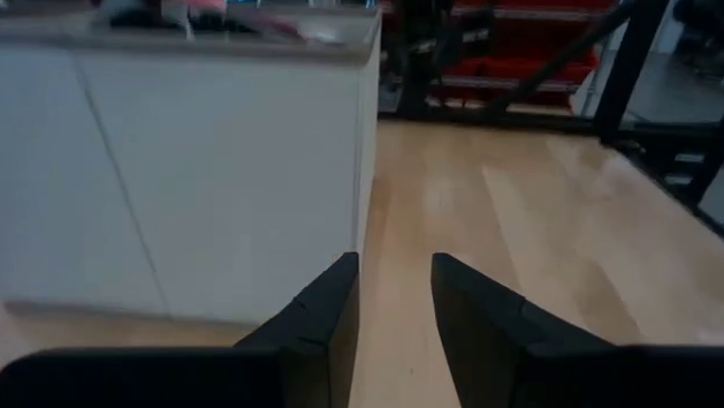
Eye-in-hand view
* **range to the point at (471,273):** 9 centimeters.
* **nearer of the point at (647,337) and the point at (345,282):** The point at (345,282).
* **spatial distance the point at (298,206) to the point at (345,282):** 14 centimeters.
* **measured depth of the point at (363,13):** 42 centimeters.
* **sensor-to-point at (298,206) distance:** 22 centimeters.
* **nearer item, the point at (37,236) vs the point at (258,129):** The point at (258,129).
